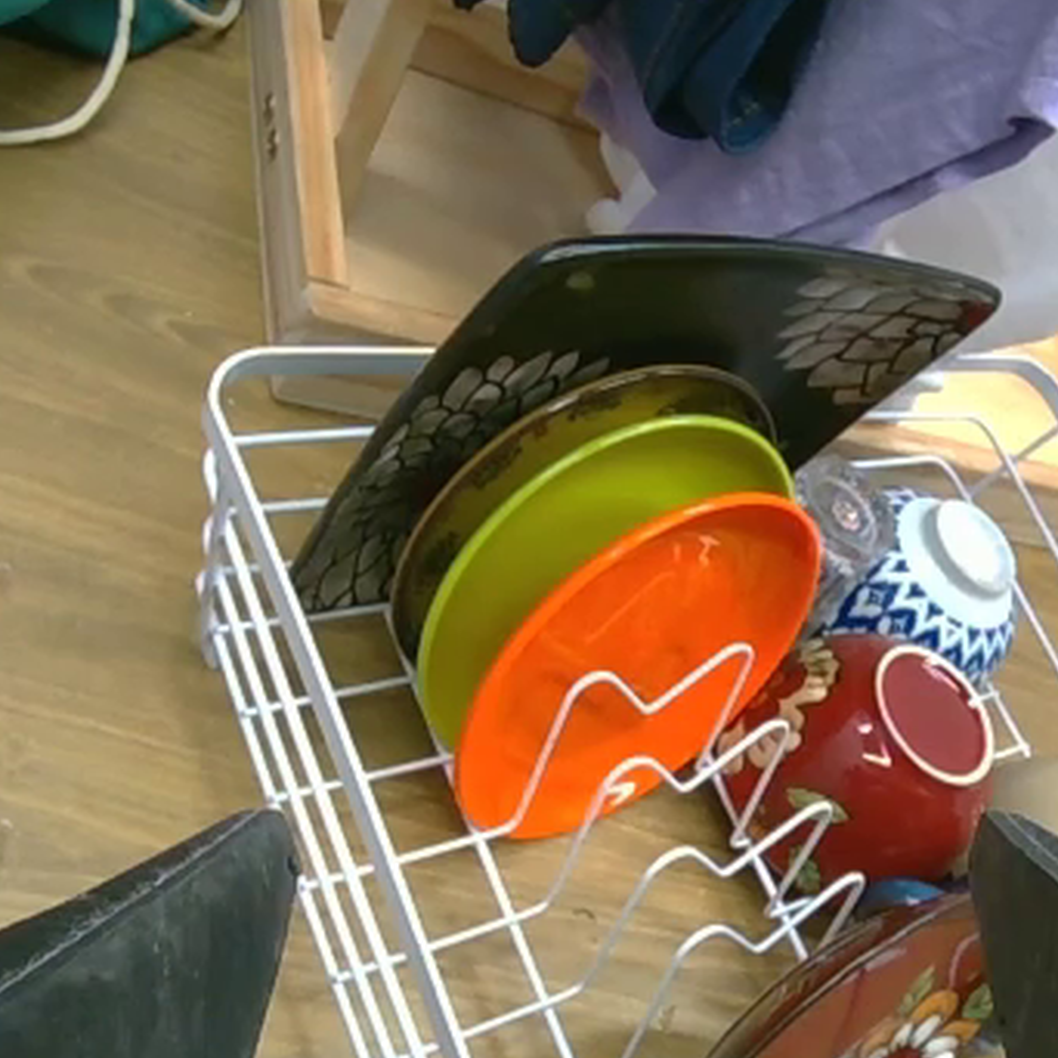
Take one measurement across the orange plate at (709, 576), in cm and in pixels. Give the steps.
True size ≈ 14.7 cm
Edge pixels: (476, 821), (793, 504)
Size in the image = √((793 − 476)² + (821 − 504)²) = 448 px
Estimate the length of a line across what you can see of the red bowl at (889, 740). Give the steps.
True size ≈ 10.4 cm
Edge pixels: (725, 773), (992, 745)
Size in the image = √((992 − 725)² + (773 − 745)²) = 268 px
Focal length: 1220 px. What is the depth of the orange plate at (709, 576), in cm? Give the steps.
Distance from the camera = focal length × true size ÷ size in the image = 1220 × 14.7 ÷ 448 = 40.0 cm
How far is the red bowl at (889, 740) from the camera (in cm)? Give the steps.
Distance from the camera = focal length × true size ÷ size in the image = 1220 × 10.4 ÷ 268 = 47.3 cm
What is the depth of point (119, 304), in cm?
45.3
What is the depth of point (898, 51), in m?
0.371
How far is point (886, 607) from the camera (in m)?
0.529
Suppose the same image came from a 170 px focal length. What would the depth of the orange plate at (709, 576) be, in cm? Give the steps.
Distance from the camera = focal length × true size ÷ size in the image = 170 × 14.7 ÷ 448 = 5.6 cm
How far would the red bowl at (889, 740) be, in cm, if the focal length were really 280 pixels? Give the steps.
Distance from the camera = focal length × true size ÷ size in the image = 280 × 10.4 ÷ 268 = 10.9 cm
